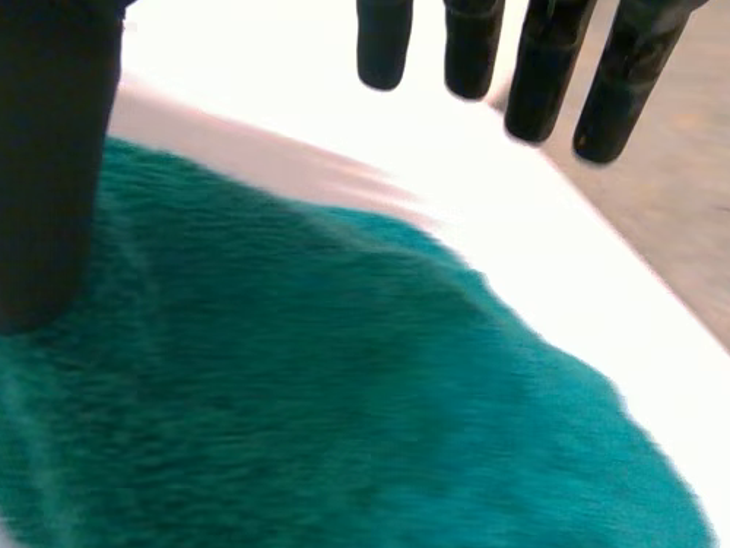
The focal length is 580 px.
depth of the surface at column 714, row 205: 0.620m
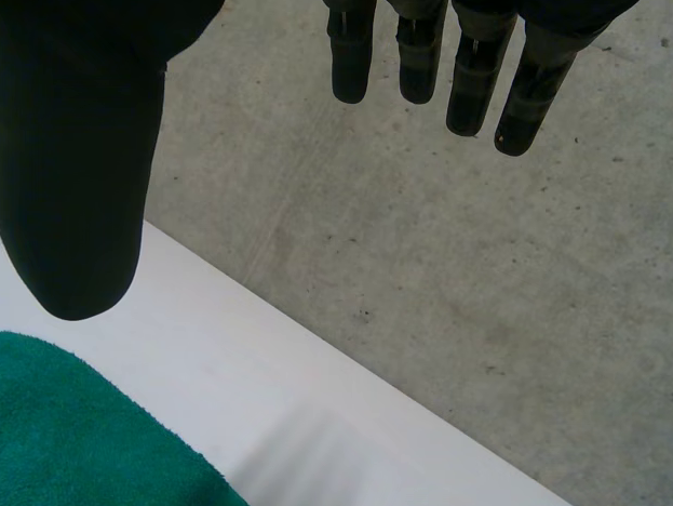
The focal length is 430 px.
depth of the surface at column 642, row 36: 0.545m
